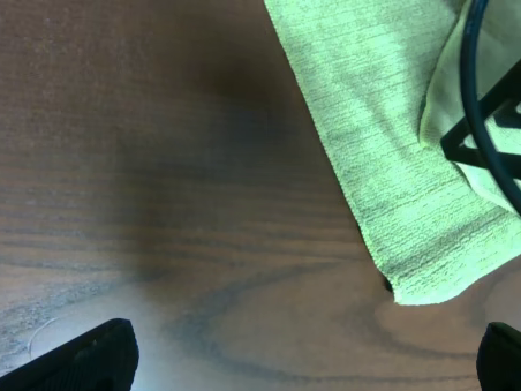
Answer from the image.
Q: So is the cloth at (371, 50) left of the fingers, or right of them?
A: Right
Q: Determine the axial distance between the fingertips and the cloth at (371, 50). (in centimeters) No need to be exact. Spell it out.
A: Twenty-two centimetres
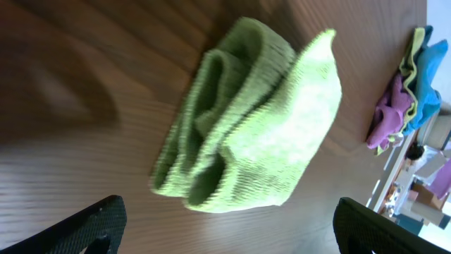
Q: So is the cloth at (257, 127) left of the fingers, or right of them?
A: Right
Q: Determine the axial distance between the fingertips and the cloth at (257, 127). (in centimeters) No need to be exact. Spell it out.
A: Five centimetres
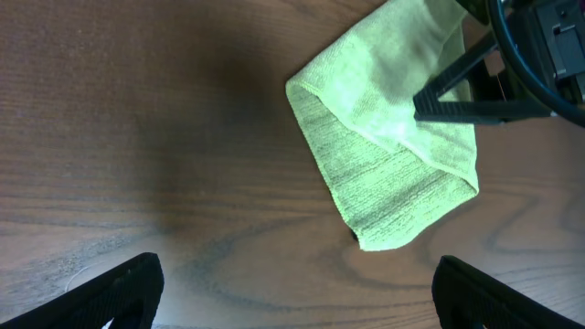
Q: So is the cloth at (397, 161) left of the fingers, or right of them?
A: Right
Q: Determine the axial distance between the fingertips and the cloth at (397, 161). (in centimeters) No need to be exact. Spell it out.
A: Eighteen centimetres
